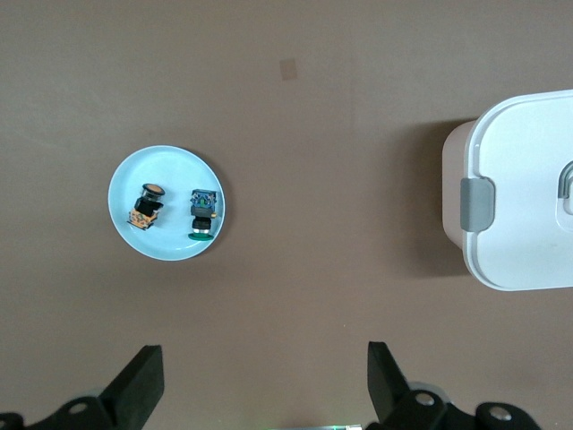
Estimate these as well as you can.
* **closest to fingertips between the light blue plate at (171, 166) and the white lidded box at (524, 188):** the white lidded box
* **axial distance tip to the orange switch at (147, 205):** 37.3 cm
* **forward gap from the gripper tips along the approach axis to the small blue-and-green component at (203, 213):** 37.7 cm
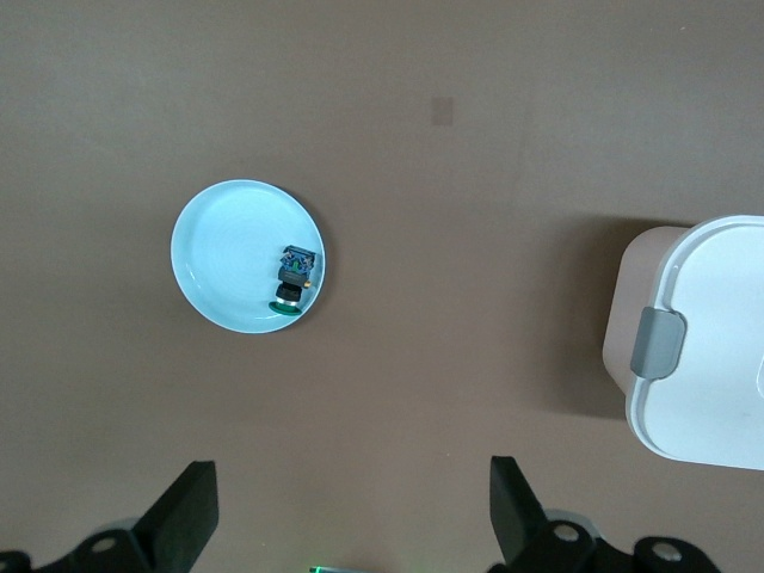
* **axial distance tip to the box at (706, 346):** 23.8 cm
